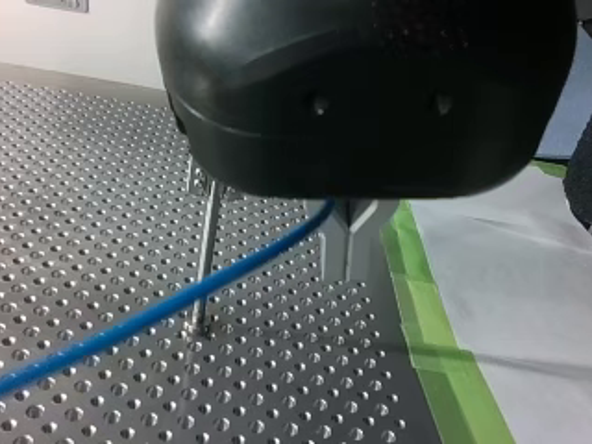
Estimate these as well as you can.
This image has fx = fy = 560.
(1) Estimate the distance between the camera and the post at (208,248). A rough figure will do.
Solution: The distance between the lens and the post at (208,248) is 35 cm.
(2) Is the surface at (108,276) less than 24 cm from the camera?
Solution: No.
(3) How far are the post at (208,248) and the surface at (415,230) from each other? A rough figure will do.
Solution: The distance from the post at (208,248) to the surface at (415,230) is 28 cm.
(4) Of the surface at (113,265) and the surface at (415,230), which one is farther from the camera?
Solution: Out of the surface at (415,230) and the surface at (113,265), the one further from the camera is the surface at (415,230).
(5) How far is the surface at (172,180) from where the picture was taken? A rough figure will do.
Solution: Relative to the camera, the surface at (172,180) sits at a depth of 55 cm.
